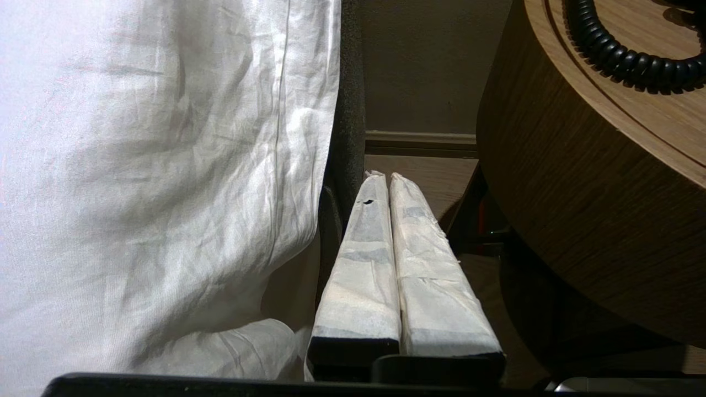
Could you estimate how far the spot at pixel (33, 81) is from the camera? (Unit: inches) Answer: 5.4 inches.
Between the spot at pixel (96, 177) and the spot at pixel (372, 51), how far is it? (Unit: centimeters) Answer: 61.3 centimeters.
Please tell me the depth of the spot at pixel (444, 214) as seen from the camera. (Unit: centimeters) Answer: 85.5 centimeters.
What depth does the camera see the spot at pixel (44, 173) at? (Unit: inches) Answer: 5.1 inches.
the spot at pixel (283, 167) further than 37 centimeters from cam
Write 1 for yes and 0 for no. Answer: 0
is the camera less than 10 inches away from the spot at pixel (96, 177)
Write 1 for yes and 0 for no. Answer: 1
